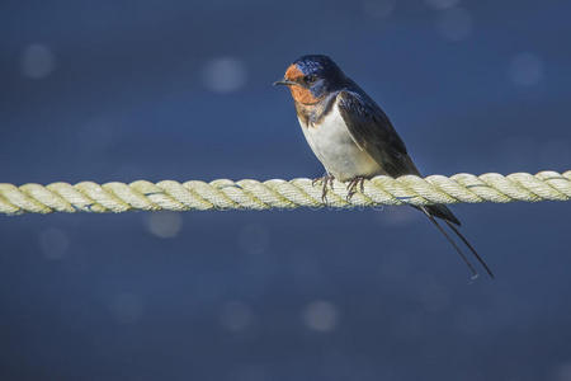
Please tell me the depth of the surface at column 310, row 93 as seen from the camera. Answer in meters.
Around 0.598 meters.
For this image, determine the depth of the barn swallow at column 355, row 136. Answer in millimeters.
Estimated at 585 millimeters.
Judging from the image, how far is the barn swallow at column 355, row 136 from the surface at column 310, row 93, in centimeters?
Roughly 3.6 centimeters.
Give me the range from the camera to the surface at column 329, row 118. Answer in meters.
0.589 meters.
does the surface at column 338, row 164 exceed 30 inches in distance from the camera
no
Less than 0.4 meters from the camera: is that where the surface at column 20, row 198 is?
no
